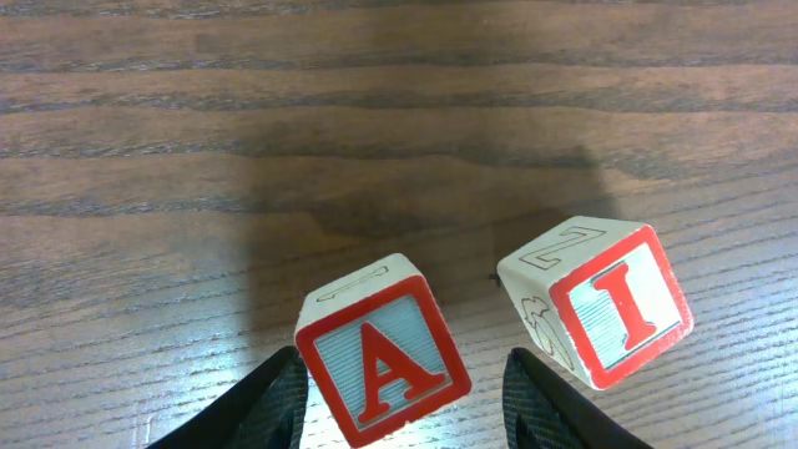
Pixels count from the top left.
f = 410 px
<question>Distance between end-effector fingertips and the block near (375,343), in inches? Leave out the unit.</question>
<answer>0.6</answer>
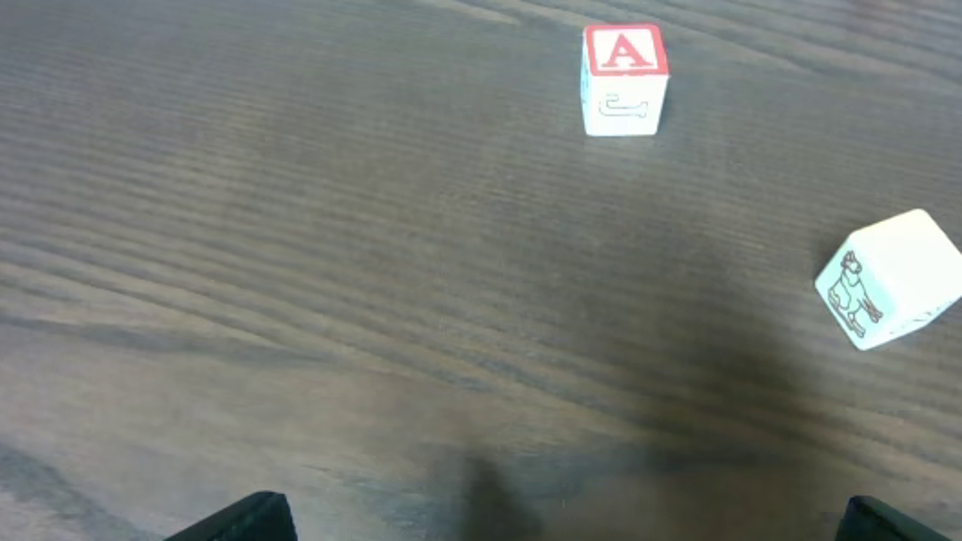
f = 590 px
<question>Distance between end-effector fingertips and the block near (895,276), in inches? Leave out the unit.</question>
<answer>5.5</answer>
